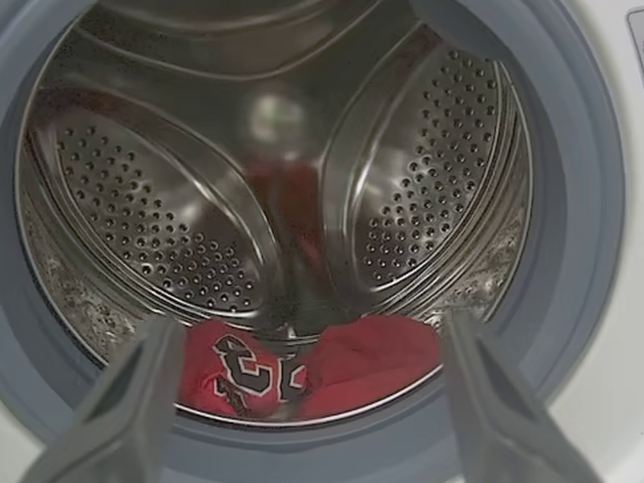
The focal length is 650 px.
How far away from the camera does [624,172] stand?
31.9 cm

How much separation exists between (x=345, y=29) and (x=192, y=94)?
0.17 m

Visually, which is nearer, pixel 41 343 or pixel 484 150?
pixel 41 343

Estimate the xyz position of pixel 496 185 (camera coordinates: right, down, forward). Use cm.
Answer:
(19.3, -6.0, 72.9)

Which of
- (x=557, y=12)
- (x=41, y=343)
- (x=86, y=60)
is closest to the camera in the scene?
(x=557, y=12)

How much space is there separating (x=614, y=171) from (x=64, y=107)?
55.8 cm

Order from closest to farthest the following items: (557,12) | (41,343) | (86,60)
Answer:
(557,12) < (41,343) < (86,60)

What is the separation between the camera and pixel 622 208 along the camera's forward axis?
32.2 centimetres

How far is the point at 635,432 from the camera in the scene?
1.217 feet

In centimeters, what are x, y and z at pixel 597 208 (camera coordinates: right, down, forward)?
(13.5, -1.6, 32.1)

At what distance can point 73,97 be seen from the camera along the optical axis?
26.62 inches

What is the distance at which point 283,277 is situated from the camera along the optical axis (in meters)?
0.76

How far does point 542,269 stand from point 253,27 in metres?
0.41

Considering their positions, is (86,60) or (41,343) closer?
(41,343)

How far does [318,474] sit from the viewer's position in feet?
1.28

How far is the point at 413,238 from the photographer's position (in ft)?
2.47

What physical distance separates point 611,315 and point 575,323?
22 millimetres

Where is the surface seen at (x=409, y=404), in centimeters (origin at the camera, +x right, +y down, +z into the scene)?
(5.9, 11.2, 43.8)

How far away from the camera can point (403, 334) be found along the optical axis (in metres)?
0.59

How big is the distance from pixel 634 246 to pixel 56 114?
0.58m

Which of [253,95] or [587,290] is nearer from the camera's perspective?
[587,290]

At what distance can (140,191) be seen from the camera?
2.357 feet

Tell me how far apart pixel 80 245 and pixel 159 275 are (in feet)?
0.30
